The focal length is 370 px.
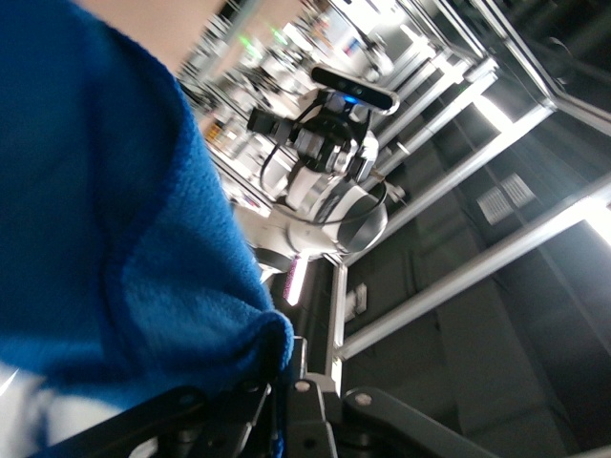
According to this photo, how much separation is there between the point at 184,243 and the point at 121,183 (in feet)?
0.089

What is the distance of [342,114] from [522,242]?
85.1 cm

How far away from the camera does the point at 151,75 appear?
0.395ft

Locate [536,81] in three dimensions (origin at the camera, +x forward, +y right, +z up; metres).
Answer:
(1.410, 0.876, 0.583)

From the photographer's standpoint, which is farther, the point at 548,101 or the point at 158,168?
the point at 548,101

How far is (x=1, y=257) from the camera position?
112 mm

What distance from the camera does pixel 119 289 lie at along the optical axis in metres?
0.115

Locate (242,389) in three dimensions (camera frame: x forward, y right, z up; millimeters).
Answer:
(116, -21, -50)

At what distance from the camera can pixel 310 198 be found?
0.472 metres

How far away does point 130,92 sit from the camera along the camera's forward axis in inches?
4.72

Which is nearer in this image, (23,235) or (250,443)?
(250,443)

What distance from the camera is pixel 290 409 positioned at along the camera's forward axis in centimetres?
10.2

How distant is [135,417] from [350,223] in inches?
15.46

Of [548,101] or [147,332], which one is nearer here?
[147,332]

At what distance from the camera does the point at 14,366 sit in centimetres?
12.1

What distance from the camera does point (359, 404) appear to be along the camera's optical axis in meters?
0.107

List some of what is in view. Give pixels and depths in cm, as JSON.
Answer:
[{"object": "towel", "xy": [105, 239], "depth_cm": 11.7}]

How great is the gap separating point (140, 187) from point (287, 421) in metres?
0.081
